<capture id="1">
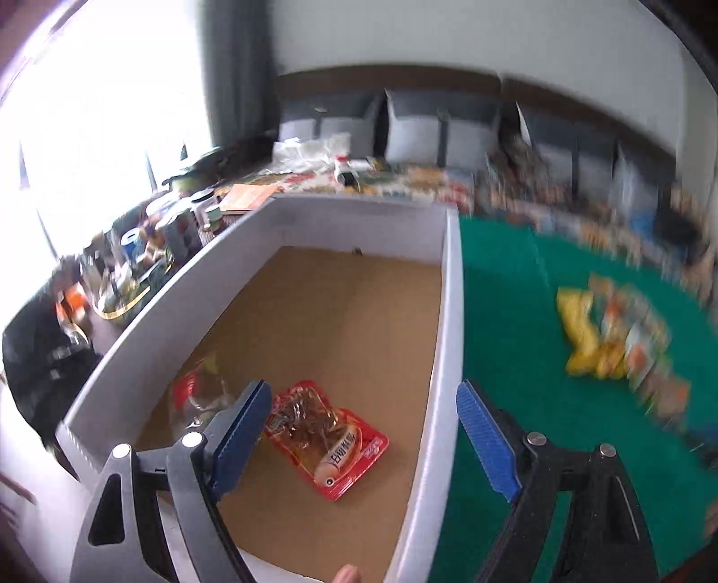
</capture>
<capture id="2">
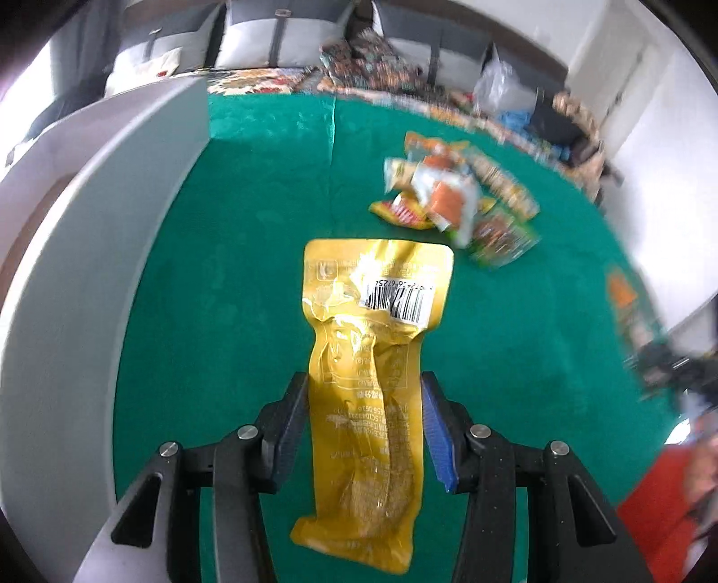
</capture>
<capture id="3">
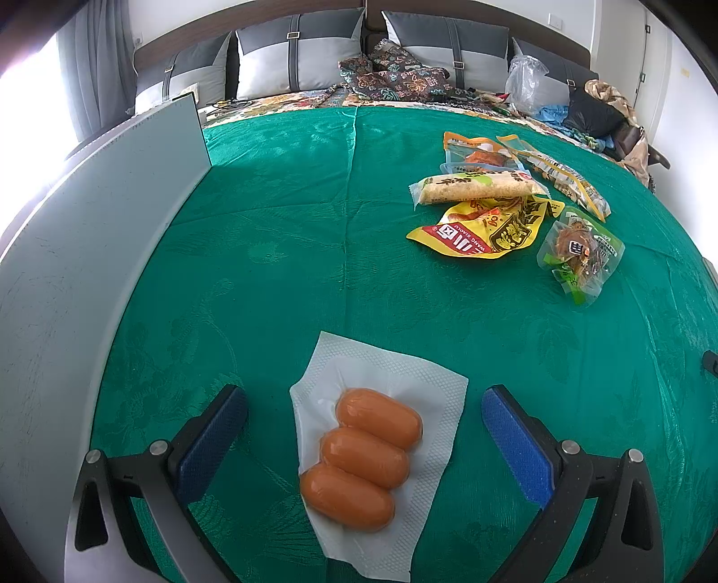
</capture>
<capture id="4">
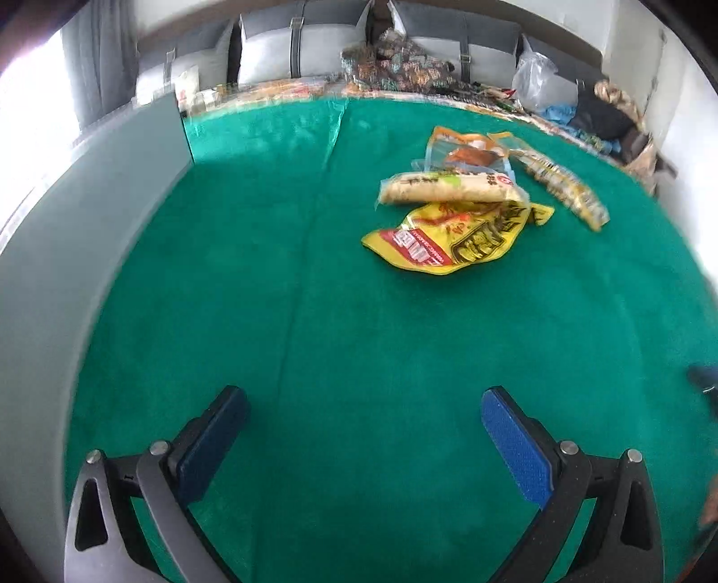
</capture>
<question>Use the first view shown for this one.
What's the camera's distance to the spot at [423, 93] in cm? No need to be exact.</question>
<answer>roughly 100 cm</answer>
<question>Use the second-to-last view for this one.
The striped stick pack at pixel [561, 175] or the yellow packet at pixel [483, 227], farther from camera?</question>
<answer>the striped stick pack</answer>
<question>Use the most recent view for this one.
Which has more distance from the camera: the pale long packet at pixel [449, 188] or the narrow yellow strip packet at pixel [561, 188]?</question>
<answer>the narrow yellow strip packet</answer>
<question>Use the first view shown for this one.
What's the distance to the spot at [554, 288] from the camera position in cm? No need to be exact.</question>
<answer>roughly 39 cm</answer>
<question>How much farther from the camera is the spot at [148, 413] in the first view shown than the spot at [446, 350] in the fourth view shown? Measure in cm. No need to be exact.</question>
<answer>10 cm</answer>
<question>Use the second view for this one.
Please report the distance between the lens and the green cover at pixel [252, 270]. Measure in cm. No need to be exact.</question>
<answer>roughly 18 cm</answer>
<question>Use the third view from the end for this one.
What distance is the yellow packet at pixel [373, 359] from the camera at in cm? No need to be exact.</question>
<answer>roughly 11 cm</answer>
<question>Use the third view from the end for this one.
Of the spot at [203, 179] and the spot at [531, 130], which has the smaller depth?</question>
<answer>the spot at [203, 179]</answer>
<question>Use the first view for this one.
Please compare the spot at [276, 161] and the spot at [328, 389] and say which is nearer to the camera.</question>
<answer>the spot at [328, 389]</answer>
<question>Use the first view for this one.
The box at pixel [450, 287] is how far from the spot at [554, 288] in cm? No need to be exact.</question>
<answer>roughly 29 cm</answer>
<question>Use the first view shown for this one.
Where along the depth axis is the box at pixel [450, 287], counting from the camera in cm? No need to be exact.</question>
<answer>roughly 24 cm</answer>
